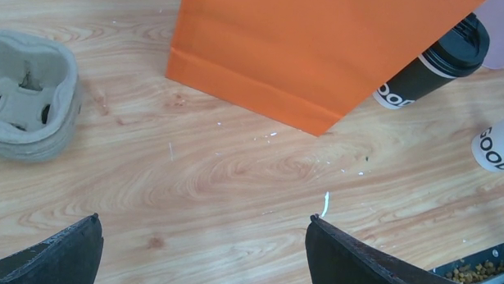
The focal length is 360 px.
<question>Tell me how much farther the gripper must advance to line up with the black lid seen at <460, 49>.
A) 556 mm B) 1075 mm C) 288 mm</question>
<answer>C</answer>
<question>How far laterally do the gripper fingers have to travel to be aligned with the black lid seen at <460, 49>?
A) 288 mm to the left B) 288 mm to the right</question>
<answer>B</answer>
